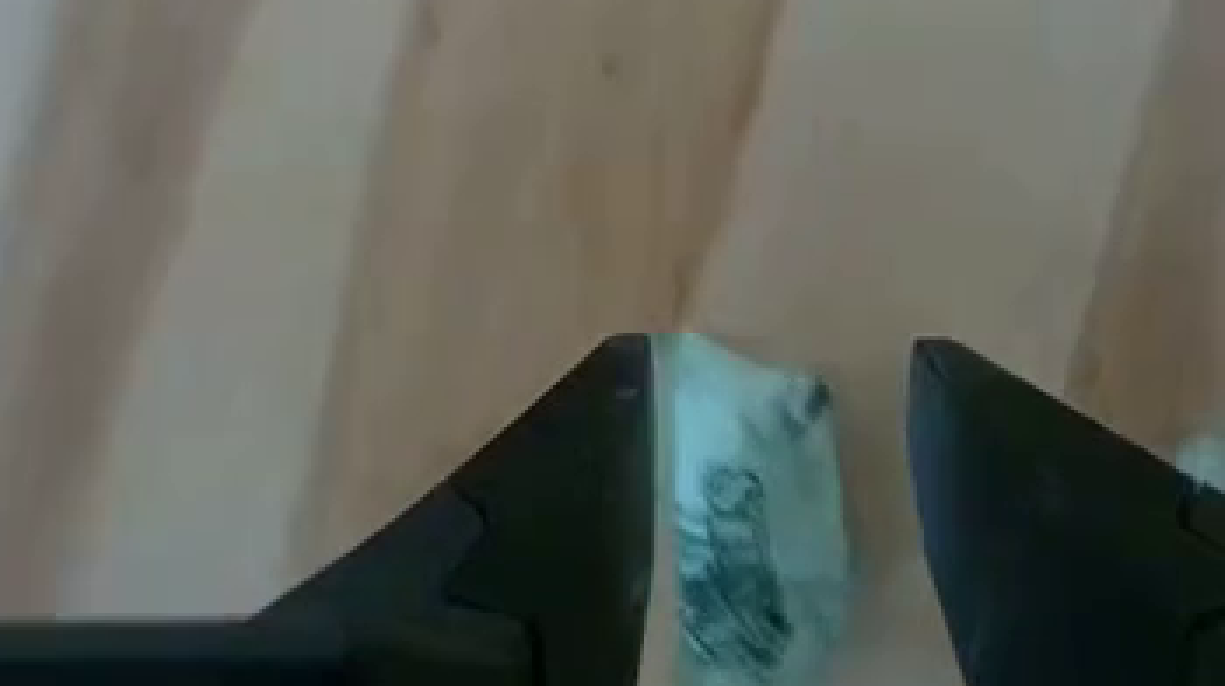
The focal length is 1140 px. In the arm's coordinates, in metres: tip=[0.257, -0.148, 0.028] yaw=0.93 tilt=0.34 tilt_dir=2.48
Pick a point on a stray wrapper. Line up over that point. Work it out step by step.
Stray wrapper: at (754, 481)
Going straight down, the gripper lands at: (766, 348)
Error right in the image ≈ -0.002 m
Error up in the image ≈ -0.015 m
Image right, in the arm's axes = (cos(yaw), sin(yaw)) = (cos(0.93), sin(0.93)) = (0.598, 0.802)
Image up, in the arm's axes = (-sin(yaw), cos(yaw)) = (-0.802, 0.598)
Move = error right * image right + error up * image up = -0.002 * (0.598, 0.802) + (-0.015) * (-0.802, 0.598) = (0.011, -0.011) m
New position = tip + move = (0.257, -0.148) + (0.011, -0.011) = (0.268, -0.159) m
Length of the move = sqrt(0.011^2 + (-0.011)^2) = 0.016 m
Already lined up (within 0.02 m)? 0.016 < 0.02, so yes
